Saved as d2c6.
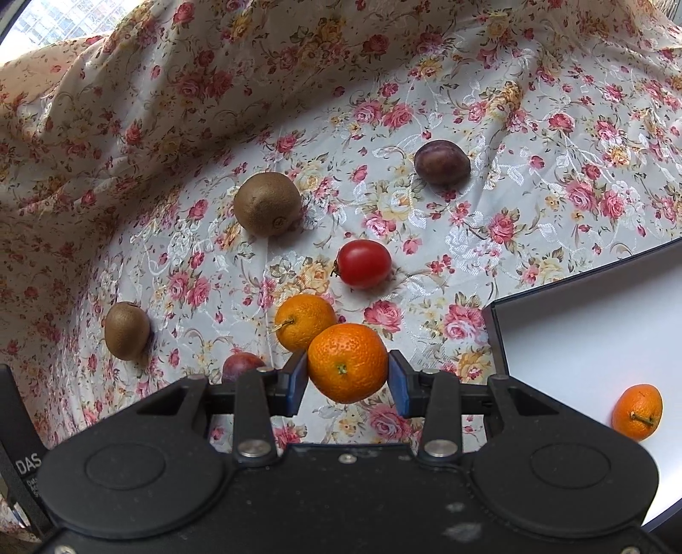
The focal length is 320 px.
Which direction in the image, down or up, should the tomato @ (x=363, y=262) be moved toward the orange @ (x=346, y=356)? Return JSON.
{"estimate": "down"}
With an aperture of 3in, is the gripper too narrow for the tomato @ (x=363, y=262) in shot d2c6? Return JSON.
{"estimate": false}
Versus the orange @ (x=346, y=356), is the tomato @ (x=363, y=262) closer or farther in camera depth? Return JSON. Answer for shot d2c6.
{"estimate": "farther"}
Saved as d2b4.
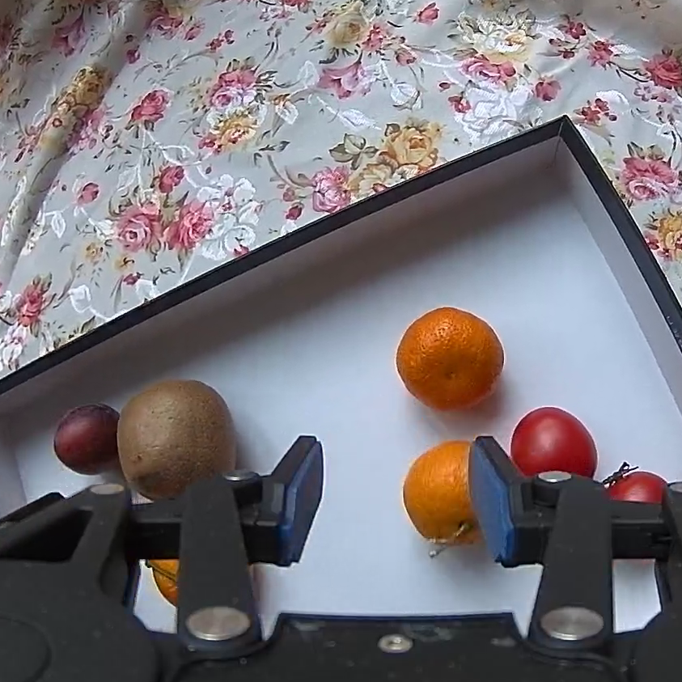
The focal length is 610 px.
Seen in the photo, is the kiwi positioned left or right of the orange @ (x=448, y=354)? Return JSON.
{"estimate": "left"}
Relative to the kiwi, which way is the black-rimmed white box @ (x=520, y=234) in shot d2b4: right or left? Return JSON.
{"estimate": "right"}
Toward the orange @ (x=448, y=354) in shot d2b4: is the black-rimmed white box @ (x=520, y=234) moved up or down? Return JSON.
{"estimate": "down"}
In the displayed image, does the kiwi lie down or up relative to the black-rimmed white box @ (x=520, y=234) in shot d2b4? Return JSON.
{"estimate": "down"}
